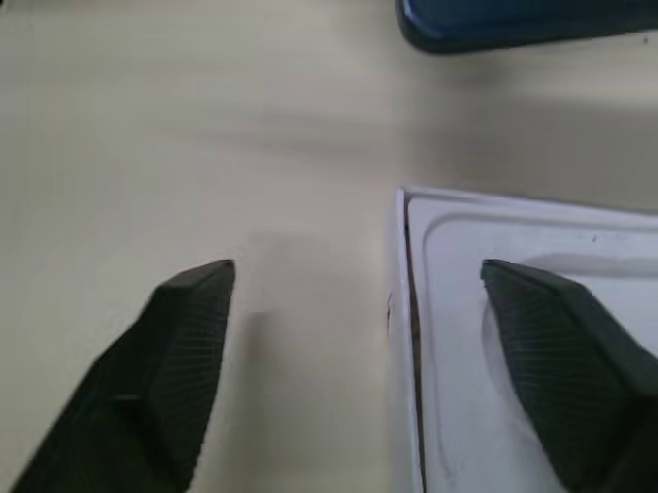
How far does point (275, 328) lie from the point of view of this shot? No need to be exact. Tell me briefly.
About 0.12 meters from the camera.
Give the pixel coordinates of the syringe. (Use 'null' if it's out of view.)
null
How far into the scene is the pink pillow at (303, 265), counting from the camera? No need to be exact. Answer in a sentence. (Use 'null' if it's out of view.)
null
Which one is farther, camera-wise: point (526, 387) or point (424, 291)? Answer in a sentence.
It would be point (424, 291).
